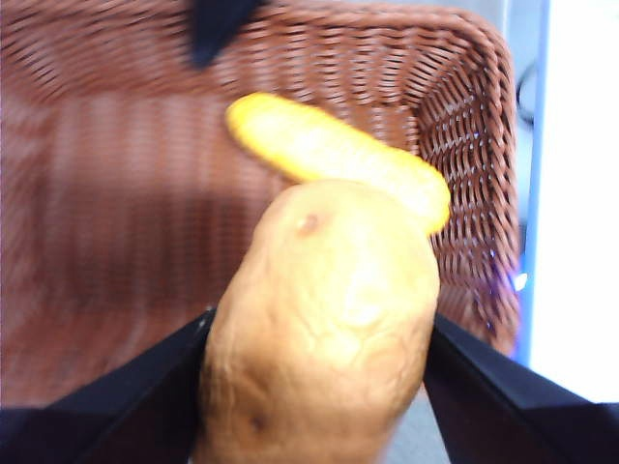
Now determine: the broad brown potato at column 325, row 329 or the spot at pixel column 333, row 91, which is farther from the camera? spot at pixel column 333, row 91
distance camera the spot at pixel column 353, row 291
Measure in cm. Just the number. 8.8
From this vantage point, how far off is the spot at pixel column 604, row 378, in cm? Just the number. 29.7
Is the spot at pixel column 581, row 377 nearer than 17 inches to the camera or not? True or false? true
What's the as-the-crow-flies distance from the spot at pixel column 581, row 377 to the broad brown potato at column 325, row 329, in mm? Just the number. 286
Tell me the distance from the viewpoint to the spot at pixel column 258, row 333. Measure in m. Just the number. 0.090
